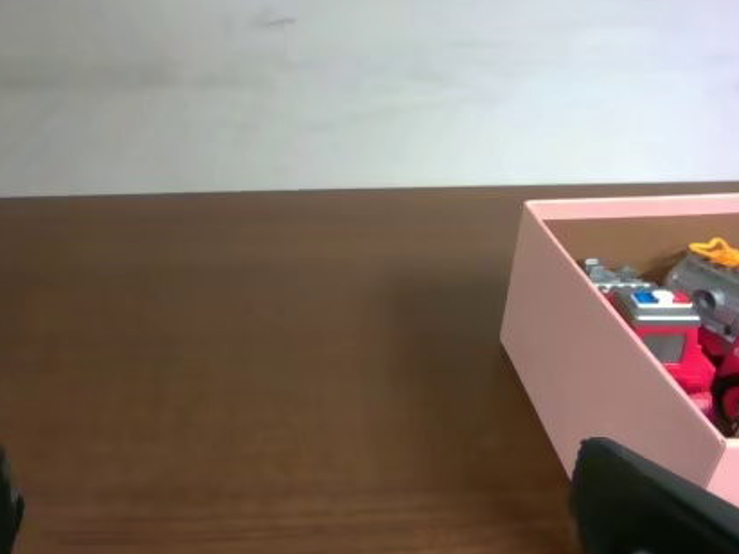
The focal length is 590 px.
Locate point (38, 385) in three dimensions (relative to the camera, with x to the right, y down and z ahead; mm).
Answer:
(-209, 69, 348)

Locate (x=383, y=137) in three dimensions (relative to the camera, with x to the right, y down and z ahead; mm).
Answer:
(13, -143, 603)

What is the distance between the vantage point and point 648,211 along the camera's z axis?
365mm

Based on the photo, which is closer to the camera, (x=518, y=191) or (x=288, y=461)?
(x=288, y=461)

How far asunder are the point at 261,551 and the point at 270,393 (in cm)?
10.5

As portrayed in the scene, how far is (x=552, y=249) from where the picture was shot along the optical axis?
0.312 metres

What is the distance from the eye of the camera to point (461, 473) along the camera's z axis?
30.6 cm

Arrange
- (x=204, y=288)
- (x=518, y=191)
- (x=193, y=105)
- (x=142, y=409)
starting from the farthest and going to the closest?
1. (x=518, y=191)
2. (x=193, y=105)
3. (x=204, y=288)
4. (x=142, y=409)

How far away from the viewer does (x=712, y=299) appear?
333 millimetres

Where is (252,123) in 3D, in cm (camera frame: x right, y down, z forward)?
(-12.0, -15.7, 58.4)

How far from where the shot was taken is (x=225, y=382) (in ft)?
1.175

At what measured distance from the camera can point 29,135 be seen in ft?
1.868

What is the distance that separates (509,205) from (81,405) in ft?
1.391

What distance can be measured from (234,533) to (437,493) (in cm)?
10.1

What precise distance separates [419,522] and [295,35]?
1.457 feet

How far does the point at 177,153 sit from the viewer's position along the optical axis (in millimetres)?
594

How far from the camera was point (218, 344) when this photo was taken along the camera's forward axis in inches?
15.33

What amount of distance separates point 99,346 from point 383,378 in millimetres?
194

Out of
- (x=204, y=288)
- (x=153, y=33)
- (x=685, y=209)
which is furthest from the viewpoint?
(x=153, y=33)

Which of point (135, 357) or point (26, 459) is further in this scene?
point (135, 357)

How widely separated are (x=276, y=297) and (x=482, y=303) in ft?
0.503

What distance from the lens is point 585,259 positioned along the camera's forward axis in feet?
1.217
